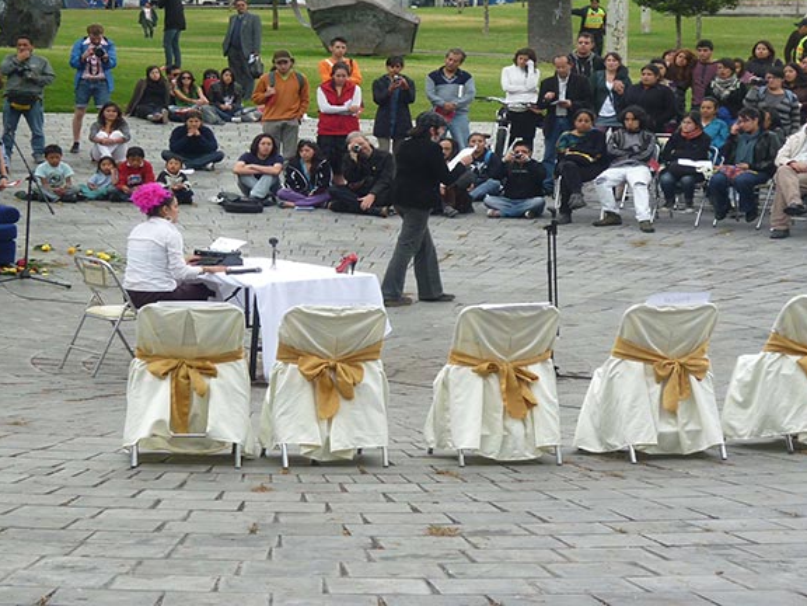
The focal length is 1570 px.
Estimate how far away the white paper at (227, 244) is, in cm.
1282.0
